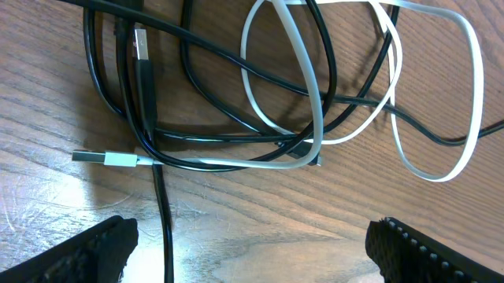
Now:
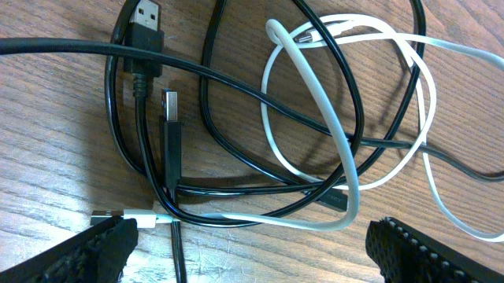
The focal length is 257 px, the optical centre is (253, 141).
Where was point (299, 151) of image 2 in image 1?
[276, 106]
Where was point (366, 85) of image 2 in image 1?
[342, 47]
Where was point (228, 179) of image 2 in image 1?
[206, 127]
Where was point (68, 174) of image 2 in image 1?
[45, 110]
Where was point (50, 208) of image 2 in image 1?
[27, 143]
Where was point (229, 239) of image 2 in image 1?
[205, 185]
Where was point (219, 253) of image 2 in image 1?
[195, 198]
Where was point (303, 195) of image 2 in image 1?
[277, 147]
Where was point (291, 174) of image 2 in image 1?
[267, 126]
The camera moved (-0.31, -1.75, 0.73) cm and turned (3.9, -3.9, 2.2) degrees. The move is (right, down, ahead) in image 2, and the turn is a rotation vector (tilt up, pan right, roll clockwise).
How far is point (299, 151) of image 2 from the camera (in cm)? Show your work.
In image 1: (276, 106)
Lens distortion: small
With the camera's turn undone = (276, 106) rotated by (-3.9, 3.9, -2.2) degrees = (293, 122)
Parallax in y = 122 - 151 = -29 px
Pixels from centre = 122 - 141 = -19 px
Depth = (focal length * move down - pixels from centre * move ahead) / parallax = (257 * (-1.75) - (-19) * 0.73) / (-29) = (-449.75 - (-13.87)) / (-29) = -435.88 / (-29) = 15.0 cm
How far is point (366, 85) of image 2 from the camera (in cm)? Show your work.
In image 1: (342, 47)
Lens distortion: small
With the camera's turn undone = (342, 47) rotated by (-3.9, 3.9, -2.2) degrees = (356, 61)
Parallax in y = 61 - 85 = -24 px
Pixels from centre = 61 - 141 = -80 px
Depth = (focal length * move down - pixels from centre * move ahead) / parallax = (257 * (-1.75) - (-80) * 0.73) / (-24) = (-449.75 - (-58.4)) / (-24) = -391.35 / (-24) = 16.3 cm
